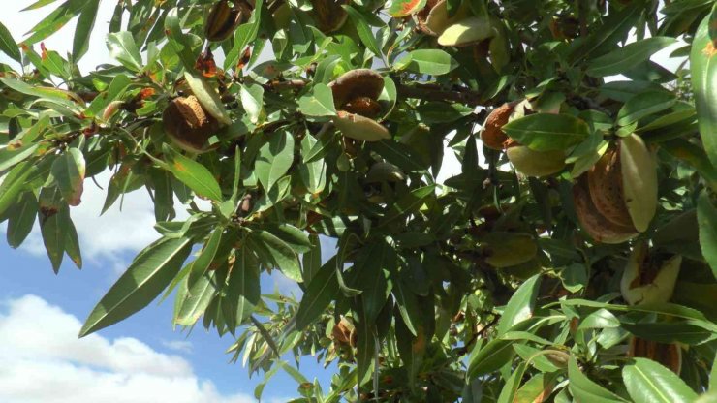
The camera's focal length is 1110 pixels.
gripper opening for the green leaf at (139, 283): 0.9 in
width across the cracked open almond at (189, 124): 0.9 in
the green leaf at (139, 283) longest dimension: 3.1 in
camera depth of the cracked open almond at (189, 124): 23.8 in
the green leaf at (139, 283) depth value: 23.6 in
